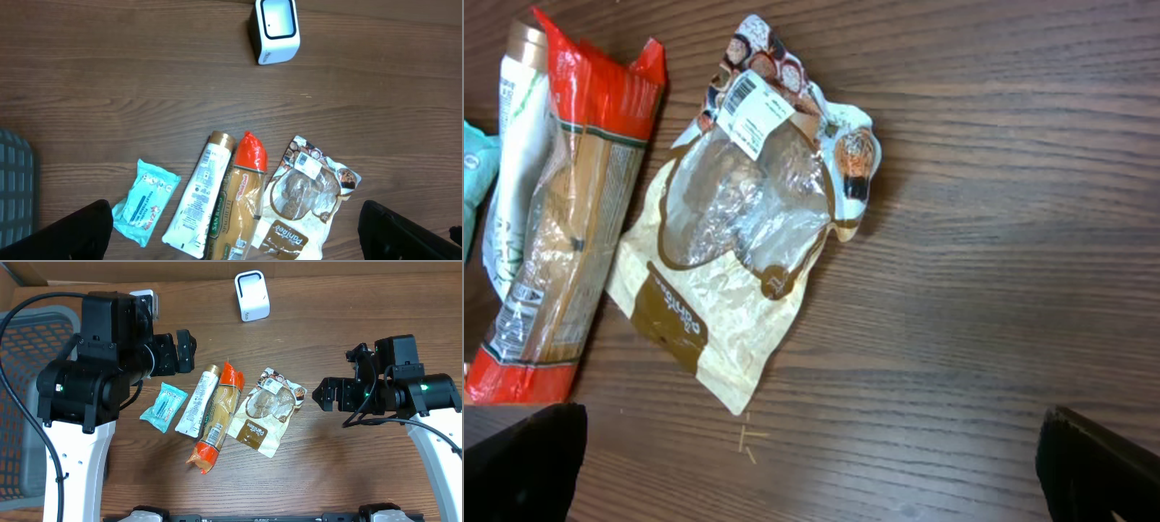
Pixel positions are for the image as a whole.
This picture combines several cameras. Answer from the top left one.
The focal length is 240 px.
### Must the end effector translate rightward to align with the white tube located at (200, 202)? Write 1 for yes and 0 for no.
0

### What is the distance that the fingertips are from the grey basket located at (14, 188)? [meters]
Right now, the grey basket located at (14, 188) is 0.365 meters from the gripper tips.

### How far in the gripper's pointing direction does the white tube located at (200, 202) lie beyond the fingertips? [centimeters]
For the fingertips to be even with the white tube located at (200, 202), the arm must advance 23.6 centimeters.

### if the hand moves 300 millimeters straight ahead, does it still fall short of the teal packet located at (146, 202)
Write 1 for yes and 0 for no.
0

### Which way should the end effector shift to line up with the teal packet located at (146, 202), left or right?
The side of the gripper that the teal packet located at (146, 202) is on is the left.

